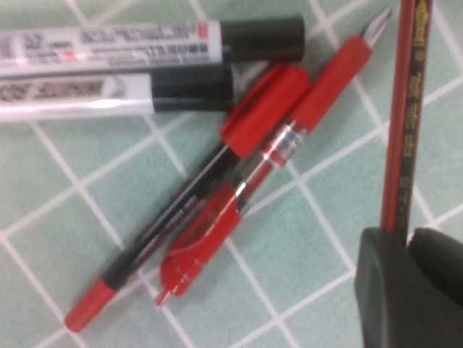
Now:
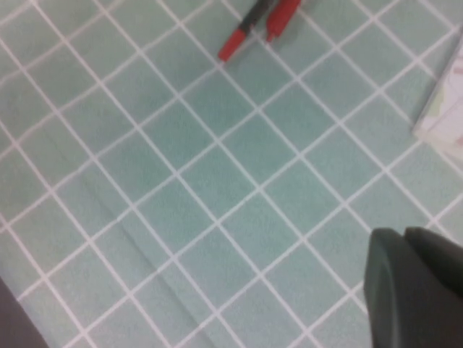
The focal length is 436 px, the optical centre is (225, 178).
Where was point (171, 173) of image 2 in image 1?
out of view
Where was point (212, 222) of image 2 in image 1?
out of view
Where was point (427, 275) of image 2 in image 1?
on the gripper
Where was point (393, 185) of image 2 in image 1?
out of view
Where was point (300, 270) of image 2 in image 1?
out of view
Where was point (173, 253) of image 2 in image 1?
out of view
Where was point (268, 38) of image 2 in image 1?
[162, 295]
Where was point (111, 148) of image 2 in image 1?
out of view
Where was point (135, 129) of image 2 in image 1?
out of view
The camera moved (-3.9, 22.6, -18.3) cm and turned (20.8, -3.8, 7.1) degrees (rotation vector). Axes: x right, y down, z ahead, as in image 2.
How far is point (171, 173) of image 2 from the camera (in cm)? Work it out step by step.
Match in image 1: out of view, so can't triangulate
Estimated depth ~ 32.5 cm
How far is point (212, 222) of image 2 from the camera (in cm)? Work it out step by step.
Match in image 1: out of view, so can't triangulate
Estimated depth ~ 31.5 cm
